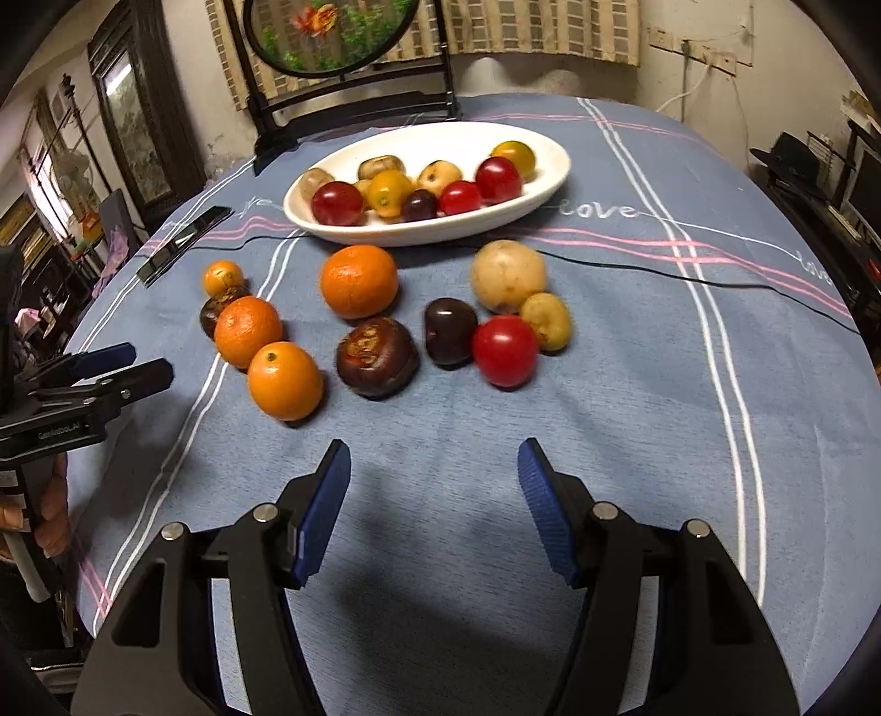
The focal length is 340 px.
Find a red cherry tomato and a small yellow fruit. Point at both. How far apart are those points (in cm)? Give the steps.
Red cherry tomato: at (505, 350), depth ≈ 14.1 cm
Small yellow fruit: at (547, 321), depth ≈ 15.1 cm
Offset in the image plane ≈ 2.6 cm
Depth offset = 15.1 − 14.1 = 1.0 cm
Straight-line distance = √(offset in the image plane² + depth offset²) = √(2.6² + 1.0²) = 2.8 cm
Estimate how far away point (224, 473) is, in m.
0.146
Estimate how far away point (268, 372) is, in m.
0.139
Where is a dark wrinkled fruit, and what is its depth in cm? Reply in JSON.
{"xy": [212, 314], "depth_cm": 19.6}
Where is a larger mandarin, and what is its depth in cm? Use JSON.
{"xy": [359, 281], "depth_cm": 17.3}
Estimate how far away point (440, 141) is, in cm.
33.1
